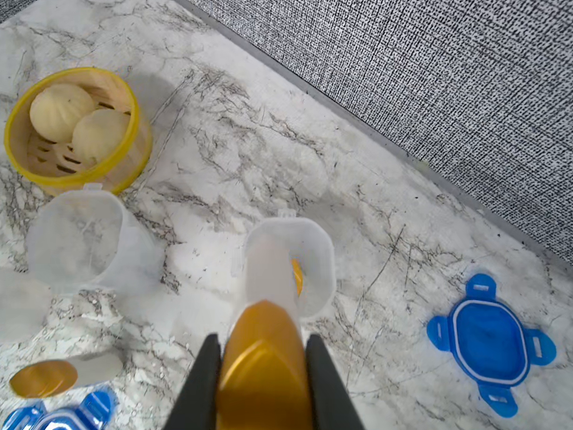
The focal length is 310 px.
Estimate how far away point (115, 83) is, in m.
0.429
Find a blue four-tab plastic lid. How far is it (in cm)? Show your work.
Location: (485, 336)
Opposite edges: (465, 372), (519, 320)
Span in pixels = sqrt((519 - 465)^2 + (372 - 320)^2) = 75 px
True span ≈ 8.6 cm
Depth = focal length * true span / span in pixels = 310 * 8.6 / 75 = 35.5 cm
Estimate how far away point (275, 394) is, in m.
0.070
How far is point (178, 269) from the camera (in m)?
0.386
